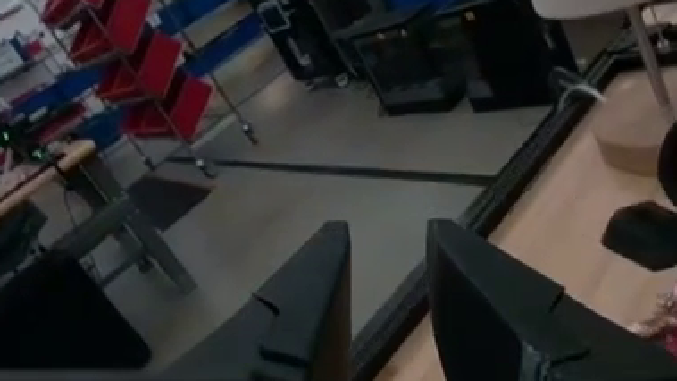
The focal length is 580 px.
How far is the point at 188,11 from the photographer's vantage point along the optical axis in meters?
4.73

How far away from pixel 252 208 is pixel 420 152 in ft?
3.35

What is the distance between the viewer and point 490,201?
2.012 feet

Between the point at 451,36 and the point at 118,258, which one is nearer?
the point at 451,36

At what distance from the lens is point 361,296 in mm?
2114

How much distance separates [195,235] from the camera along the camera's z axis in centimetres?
332.5

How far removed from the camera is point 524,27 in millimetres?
2420

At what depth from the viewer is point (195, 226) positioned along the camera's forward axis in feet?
11.25

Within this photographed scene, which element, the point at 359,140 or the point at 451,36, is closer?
the point at 451,36

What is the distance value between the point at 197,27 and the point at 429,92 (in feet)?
8.31

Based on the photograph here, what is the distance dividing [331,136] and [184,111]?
102.5 centimetres

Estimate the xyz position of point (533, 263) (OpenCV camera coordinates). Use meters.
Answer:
(0.175, 0.065, 0.530)

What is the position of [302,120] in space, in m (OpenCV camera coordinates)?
(-0.257, -0.497, 4.077)

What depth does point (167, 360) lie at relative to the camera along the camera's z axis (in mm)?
2383

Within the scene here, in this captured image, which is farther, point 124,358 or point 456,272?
point 124,358

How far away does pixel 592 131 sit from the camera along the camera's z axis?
1.958ft

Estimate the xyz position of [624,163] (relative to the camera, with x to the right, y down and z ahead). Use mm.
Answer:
(276, -26, 563)

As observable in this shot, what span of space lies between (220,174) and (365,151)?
1293 millimetres

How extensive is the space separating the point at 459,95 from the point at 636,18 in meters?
2.56

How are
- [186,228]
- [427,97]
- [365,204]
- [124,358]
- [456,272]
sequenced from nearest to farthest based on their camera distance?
[456,272] → [124,358] → [365,204] → [427,97] → [186,228]

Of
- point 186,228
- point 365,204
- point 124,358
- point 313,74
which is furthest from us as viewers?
point 313,74

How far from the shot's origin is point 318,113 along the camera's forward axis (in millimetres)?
4015

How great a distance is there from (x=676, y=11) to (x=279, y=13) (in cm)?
374.0
